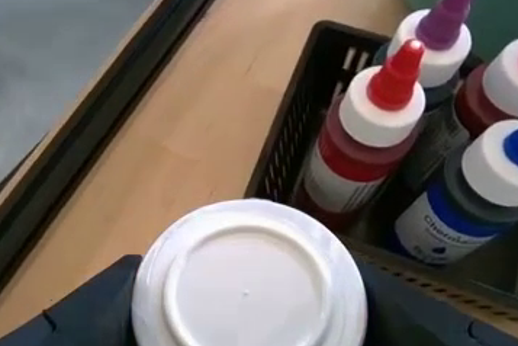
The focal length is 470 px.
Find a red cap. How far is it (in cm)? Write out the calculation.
Location: (389, 90)
Edges: (381, 108), (415, 39)
Apparent size = sqrt((415 - 381)^2 + (108 - 39)^2) = 77 px
True size ≈ 2.6 cm
Distance = focal length * true size / apparent size = 470 * 2.6 / 77 = 15.9 cm
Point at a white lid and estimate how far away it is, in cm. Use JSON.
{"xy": [508, 183], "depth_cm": 15.4}
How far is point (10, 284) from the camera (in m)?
0.24
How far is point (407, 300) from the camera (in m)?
0.08
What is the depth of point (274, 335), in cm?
8.2
